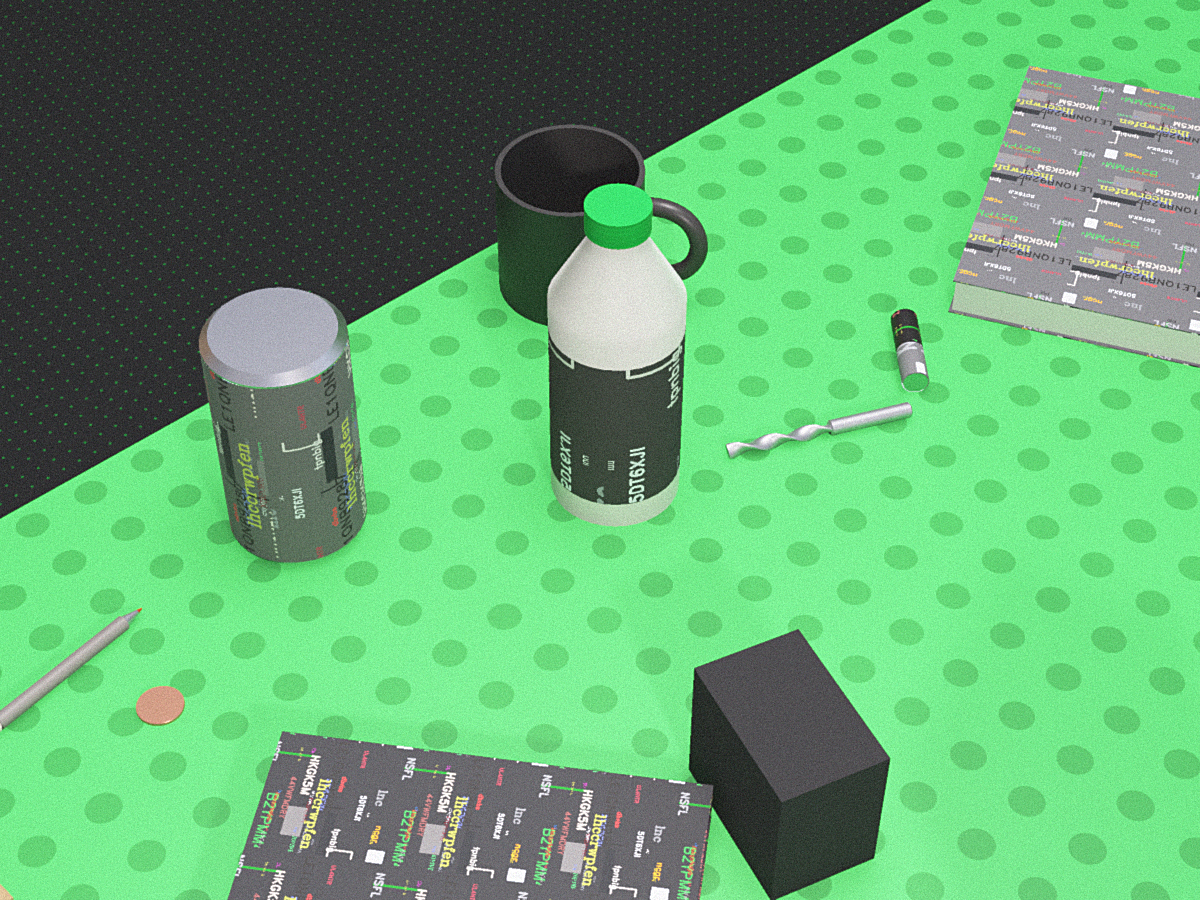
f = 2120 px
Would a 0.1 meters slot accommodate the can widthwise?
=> Yes
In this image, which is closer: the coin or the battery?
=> The coin
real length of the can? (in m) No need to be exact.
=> Approx. 0.13 meters
